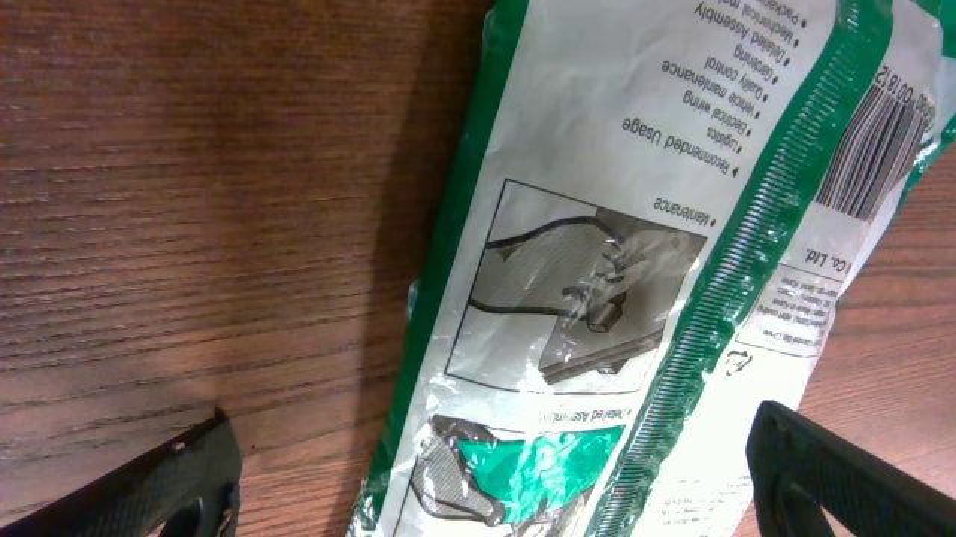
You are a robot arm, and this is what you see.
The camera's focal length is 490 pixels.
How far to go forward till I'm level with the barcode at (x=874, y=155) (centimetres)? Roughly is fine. 4
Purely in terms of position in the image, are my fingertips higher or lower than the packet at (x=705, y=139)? lower
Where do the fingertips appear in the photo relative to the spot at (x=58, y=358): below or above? below
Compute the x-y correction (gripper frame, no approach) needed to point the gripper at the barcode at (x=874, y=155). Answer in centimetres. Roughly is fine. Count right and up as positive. [9, 5]
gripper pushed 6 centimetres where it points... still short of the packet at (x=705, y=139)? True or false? false
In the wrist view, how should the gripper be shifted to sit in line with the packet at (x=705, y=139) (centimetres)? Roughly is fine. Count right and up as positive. [5, 5]
